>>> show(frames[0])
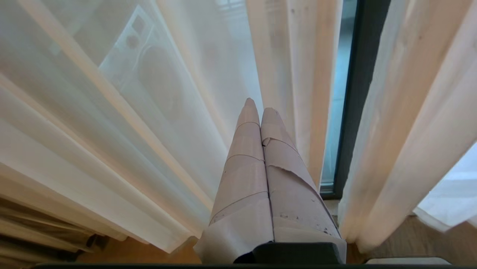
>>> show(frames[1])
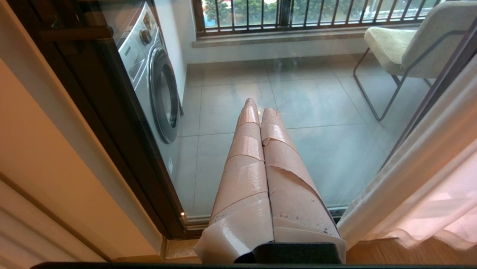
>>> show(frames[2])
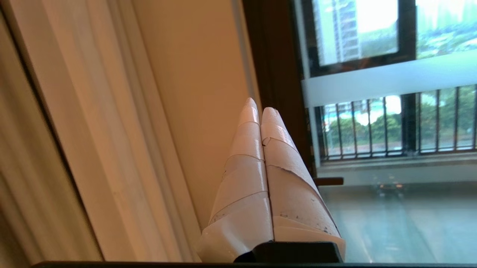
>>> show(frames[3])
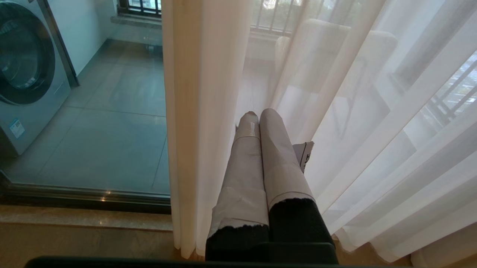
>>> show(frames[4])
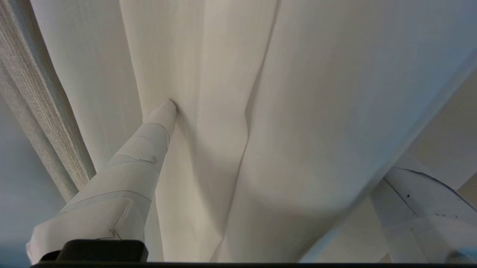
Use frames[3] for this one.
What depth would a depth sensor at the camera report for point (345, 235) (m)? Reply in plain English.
It's about 1.07 m away.
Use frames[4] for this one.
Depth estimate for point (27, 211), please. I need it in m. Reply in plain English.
I'd say 0.70 m.
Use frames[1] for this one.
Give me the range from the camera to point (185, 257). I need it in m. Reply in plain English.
About 1.07 m.
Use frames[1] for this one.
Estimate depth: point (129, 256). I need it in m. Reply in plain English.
Roughly 1.02 m.
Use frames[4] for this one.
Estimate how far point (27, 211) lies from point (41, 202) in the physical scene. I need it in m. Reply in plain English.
They're about 0.05 m apart.
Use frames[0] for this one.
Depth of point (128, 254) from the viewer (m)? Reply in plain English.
Depth: 1.49 m.
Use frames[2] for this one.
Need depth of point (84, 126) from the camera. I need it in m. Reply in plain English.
Point (84, 126) sits about 0.51 m away.
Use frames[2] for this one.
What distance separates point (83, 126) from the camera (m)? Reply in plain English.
Looks like 0.51 m.
